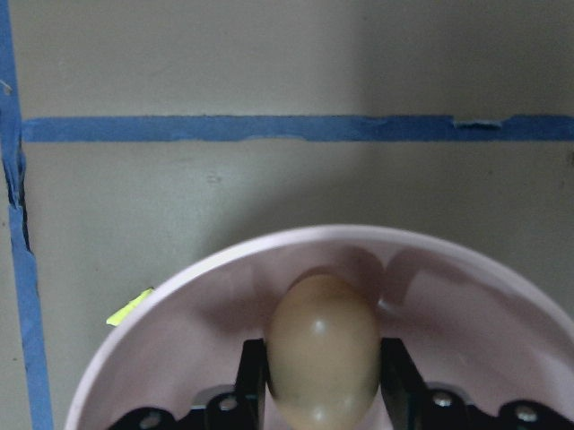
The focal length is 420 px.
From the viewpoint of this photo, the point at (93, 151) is 16.8 centimeters away.
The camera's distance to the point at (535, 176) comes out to 16.5 centimeters.
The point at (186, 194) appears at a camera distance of 17.0 centimeters.
